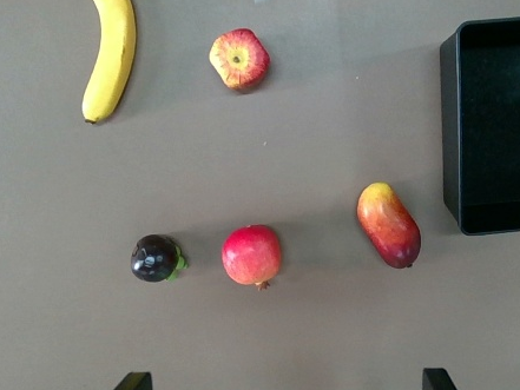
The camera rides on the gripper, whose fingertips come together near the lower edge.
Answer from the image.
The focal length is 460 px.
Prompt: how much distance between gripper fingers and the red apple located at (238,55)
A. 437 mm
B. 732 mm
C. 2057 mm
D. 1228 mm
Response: A. 437 mm

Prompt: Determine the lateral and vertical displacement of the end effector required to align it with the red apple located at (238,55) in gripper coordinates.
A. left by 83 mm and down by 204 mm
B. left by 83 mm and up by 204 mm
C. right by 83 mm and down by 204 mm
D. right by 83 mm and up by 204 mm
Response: B. left by 83 mm and up by 204 mm

